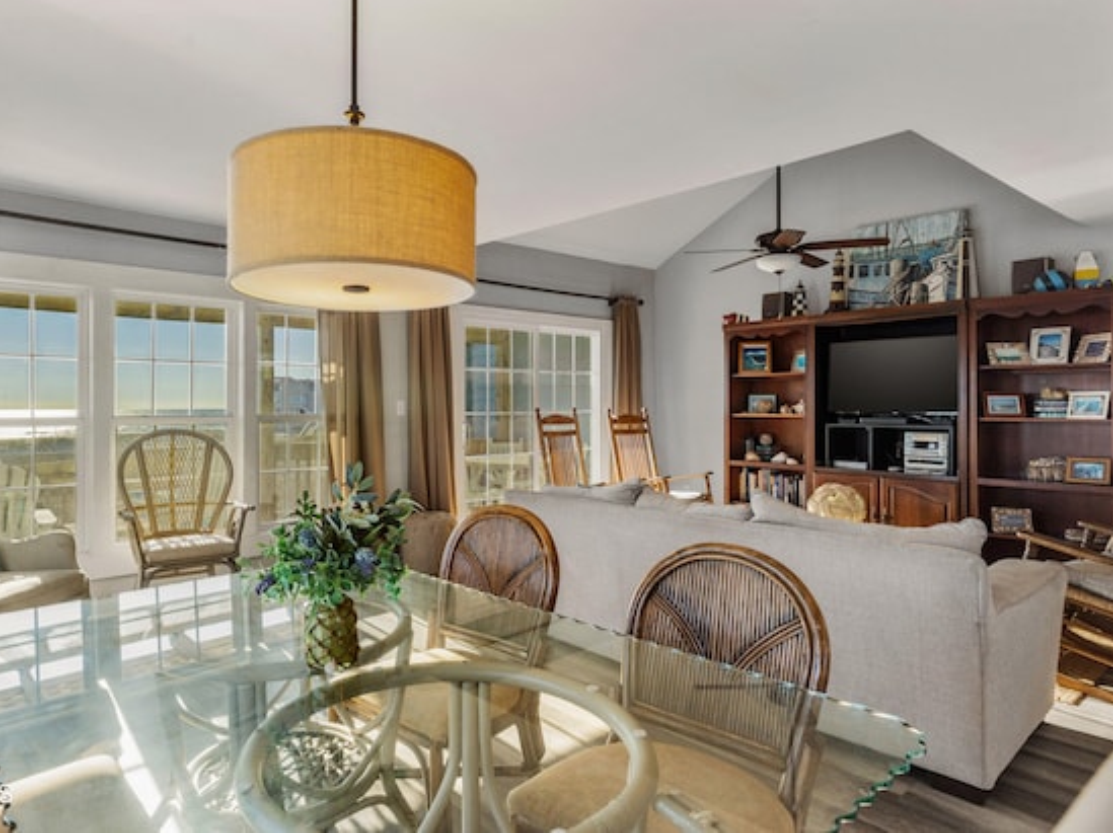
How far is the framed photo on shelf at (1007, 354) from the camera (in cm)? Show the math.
Endpoints: (985, 354), (1029, 352)
True size ~ 29.4 cm
Size in the image = sqrt((1029 - 985)**2 + (354 - 352)**2) = 44 px
Focal length ~ 690 px
Depth = focal length * true size / size in the image = 690 * 29.4 / 44 = 461.0 cm
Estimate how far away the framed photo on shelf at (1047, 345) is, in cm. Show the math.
Endpoints: (1028, 345), (1071, 345)
True size ~ 28.3 cm
Size in the image = 1071 - 1028 = 43 px
Depth = focal length * true size / size in the image = 690 * 28.3 / 43 = 454.1 cm
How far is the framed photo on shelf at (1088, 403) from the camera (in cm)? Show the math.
Endpoints: (1067, 405), (1109, 405)
True size ~ 27.0 cm
Size in the image = 1109 - 1067 = 42 px
Depth = focal length * true size / size in the image = 690 * 27.0 / 42 = 443.6 cm
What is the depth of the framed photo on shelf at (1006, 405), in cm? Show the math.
Endpoints: (983, 405), (1025, 405)
True size ~ 28.7 cm
Size in the image = 1025 - 983 = 42 px
Depth = focal length * true size / size in the image = 690 * 28.7 / 42 = 471.5 cm
